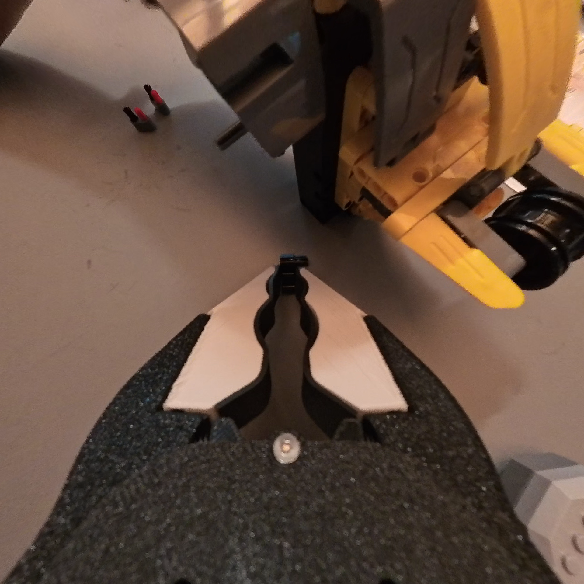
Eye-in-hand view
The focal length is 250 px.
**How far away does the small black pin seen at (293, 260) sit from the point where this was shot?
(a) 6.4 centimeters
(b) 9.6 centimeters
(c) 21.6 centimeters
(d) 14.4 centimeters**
(d)

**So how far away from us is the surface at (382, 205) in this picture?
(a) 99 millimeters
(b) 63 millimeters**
(a)

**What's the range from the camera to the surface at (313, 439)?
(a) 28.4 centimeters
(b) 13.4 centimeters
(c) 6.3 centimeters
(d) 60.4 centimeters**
(b)

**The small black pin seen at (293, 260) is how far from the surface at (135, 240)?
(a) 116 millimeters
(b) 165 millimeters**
(a)

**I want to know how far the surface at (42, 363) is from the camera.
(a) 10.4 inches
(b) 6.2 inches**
(b)

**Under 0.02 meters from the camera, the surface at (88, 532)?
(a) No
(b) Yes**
(a)

